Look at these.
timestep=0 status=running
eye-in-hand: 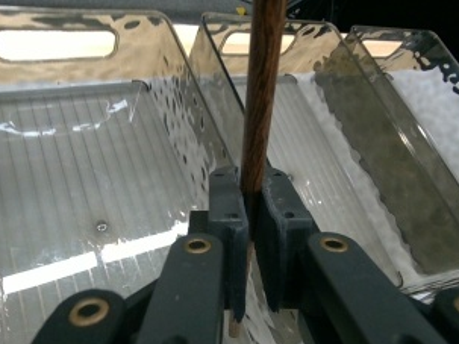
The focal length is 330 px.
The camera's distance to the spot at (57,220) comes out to 222 millimetres.
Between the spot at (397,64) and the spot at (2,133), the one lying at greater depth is the spot at (397,64).
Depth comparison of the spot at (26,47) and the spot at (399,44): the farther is the spot at (399,44).
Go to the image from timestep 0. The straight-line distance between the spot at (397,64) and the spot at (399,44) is 44 millimetres.
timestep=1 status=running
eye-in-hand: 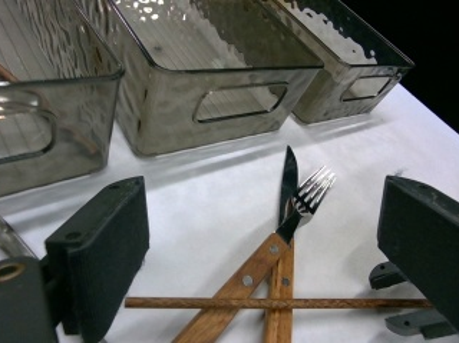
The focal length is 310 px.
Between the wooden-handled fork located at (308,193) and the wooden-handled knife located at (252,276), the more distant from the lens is the wooden-handled fork.
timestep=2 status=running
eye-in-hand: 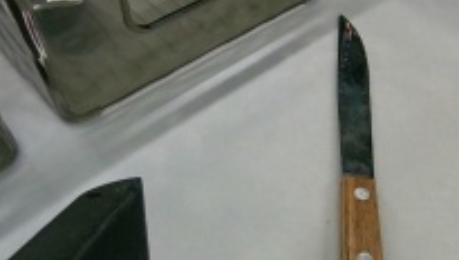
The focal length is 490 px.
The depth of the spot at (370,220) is 165 millimetres.
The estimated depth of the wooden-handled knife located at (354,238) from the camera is 160 millimetres.
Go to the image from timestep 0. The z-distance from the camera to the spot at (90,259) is 218 millimetres.
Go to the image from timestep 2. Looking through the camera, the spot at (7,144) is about 191 millimetres away.
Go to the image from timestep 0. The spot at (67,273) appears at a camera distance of 209 millimetres.
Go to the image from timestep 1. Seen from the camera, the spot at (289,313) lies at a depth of 176 millimetres.
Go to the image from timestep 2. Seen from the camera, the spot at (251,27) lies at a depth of 244 millimetres.
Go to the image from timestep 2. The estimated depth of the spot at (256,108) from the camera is 215 millimetres.
